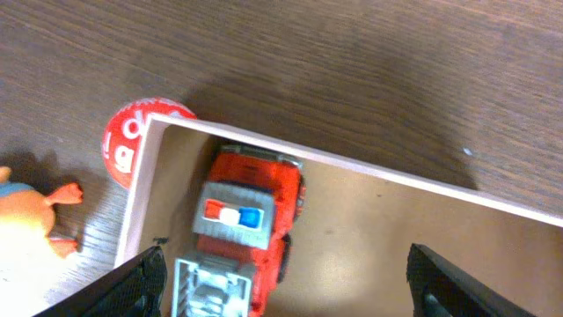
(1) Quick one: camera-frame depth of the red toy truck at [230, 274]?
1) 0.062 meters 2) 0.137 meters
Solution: 2
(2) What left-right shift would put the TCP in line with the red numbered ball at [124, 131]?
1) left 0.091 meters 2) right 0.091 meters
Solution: 1
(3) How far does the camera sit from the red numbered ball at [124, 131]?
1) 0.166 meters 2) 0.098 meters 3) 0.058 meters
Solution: 1
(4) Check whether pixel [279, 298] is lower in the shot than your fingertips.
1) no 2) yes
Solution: 2
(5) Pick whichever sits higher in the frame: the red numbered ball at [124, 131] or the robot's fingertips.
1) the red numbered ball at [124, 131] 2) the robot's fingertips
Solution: 1
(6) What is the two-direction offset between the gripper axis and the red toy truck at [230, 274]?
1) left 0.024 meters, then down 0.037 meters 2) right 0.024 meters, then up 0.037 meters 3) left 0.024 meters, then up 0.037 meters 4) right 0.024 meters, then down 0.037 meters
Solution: 1
